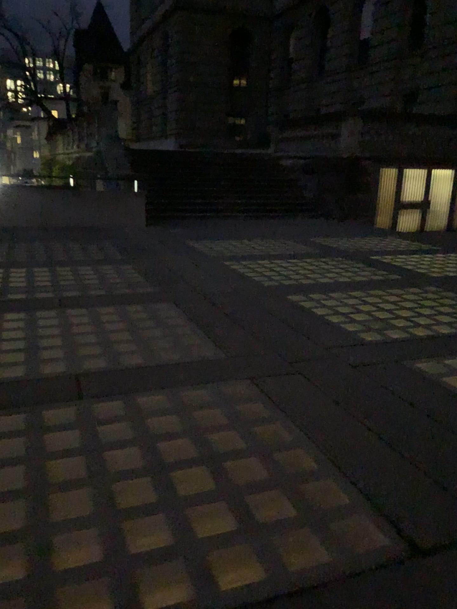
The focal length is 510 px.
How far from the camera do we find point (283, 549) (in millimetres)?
1958

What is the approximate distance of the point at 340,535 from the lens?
6.72 ft

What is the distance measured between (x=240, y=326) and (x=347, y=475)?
7.62 ft

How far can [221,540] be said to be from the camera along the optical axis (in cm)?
200

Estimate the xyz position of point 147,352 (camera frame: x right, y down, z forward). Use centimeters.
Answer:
(-62, 42, 392)

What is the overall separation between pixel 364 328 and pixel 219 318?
1.37m

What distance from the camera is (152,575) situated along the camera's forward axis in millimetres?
1817

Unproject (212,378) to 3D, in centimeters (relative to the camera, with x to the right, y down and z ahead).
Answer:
(-11, 56, 350)

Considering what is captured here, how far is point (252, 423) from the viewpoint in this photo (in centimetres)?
291

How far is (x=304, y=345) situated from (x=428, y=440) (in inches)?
62.3

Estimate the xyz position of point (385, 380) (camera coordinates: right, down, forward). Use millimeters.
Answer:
(1119, 587, 3590)

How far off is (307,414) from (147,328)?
1884mm

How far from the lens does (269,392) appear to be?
131 inches

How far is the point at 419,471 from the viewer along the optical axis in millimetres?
2510

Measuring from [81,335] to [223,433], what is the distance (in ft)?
6.22

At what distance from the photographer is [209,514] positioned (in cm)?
214

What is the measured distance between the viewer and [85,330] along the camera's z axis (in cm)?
431
